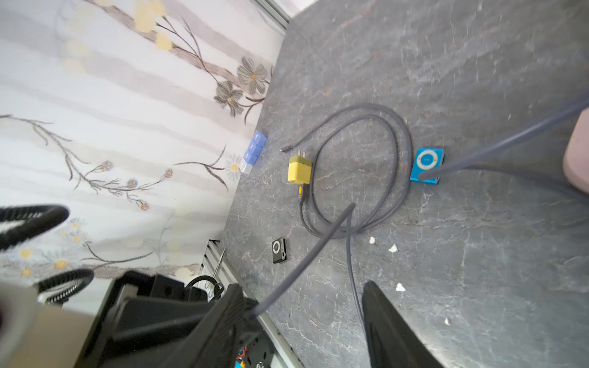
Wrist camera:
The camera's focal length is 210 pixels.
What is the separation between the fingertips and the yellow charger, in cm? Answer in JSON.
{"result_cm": 30.7}
